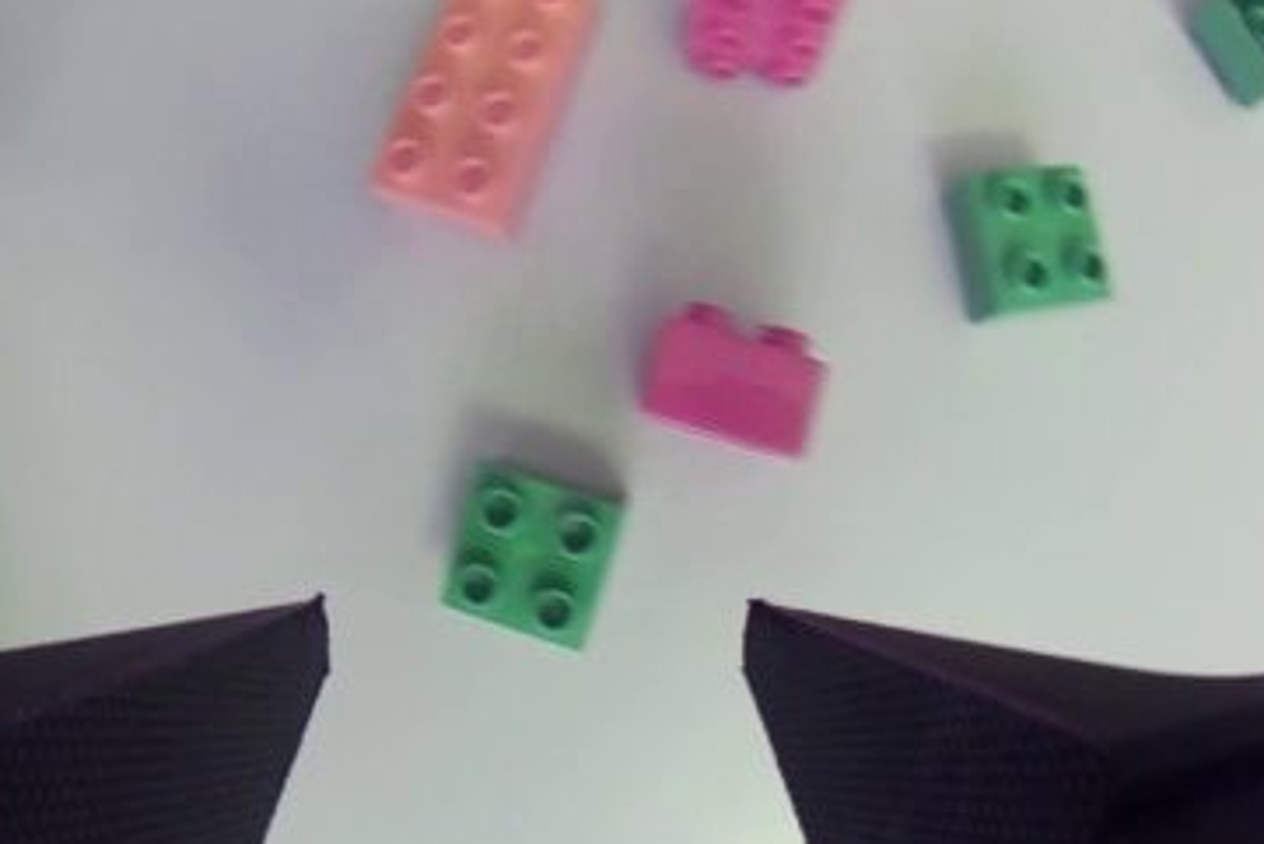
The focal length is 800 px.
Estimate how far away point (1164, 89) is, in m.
0.158
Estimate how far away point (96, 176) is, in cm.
19.8
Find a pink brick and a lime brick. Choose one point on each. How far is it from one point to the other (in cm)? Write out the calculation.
Pink brick: pixel (737, 383), depth ≈ 14.2 cm
Lime brick: pixel (533, 548), depth ≈ 15.8 cm
Offset in the image plane ≈ 4.9 cm
Depth offset = 15.8 - 14.2 = 1.6 cm
Distance = sqrt(offset in the image plane^2 + depth offset^2) = sqrt(4.9^2 + 1.6^2) = 5.2 cm
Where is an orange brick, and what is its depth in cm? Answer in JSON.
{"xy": [474, 127], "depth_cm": 16.2}
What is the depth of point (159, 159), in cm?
19.5
